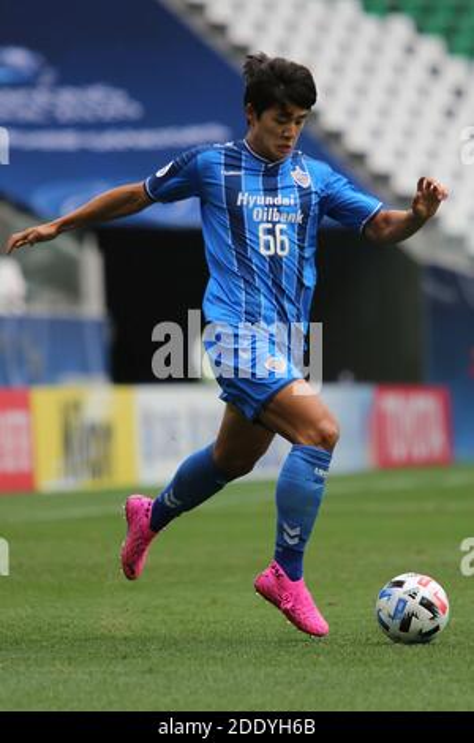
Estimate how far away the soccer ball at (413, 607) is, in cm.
681.2
